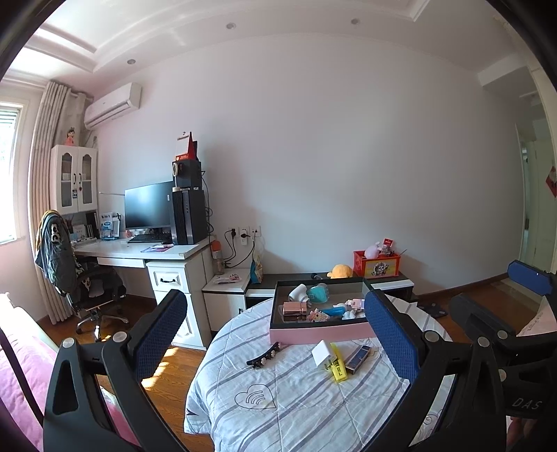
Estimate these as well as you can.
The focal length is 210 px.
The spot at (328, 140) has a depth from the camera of 1535 mm.
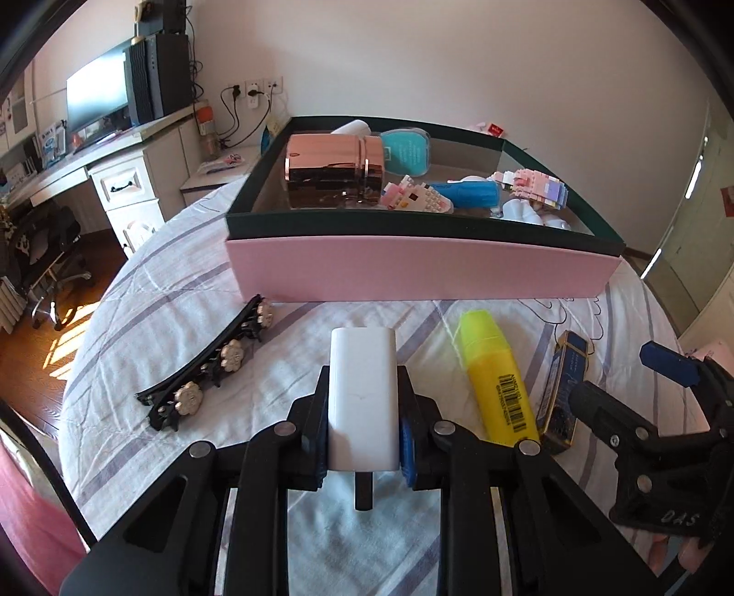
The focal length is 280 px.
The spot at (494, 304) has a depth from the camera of 172 mm.
